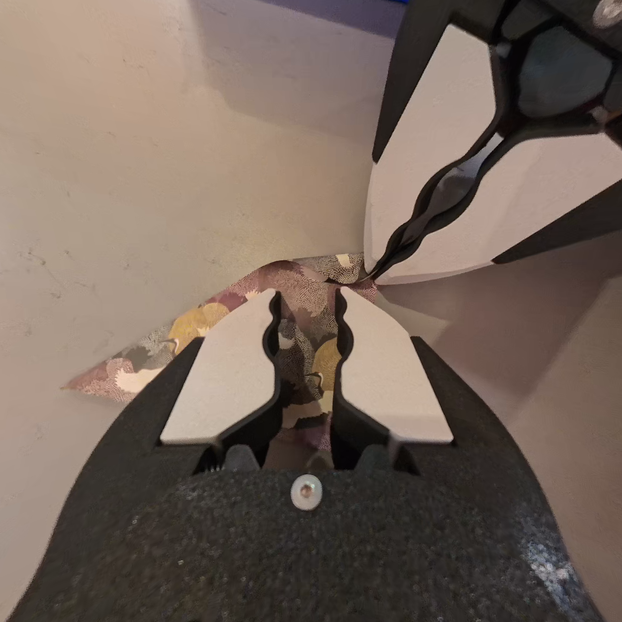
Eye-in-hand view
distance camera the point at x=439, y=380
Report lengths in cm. 8 cm
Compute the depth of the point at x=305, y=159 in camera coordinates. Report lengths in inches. 6 in
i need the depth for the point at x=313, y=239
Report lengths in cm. 15 cm
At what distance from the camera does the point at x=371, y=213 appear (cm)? 12 cm
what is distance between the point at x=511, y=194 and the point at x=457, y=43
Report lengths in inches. 2 in
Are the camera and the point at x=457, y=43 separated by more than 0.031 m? Yes
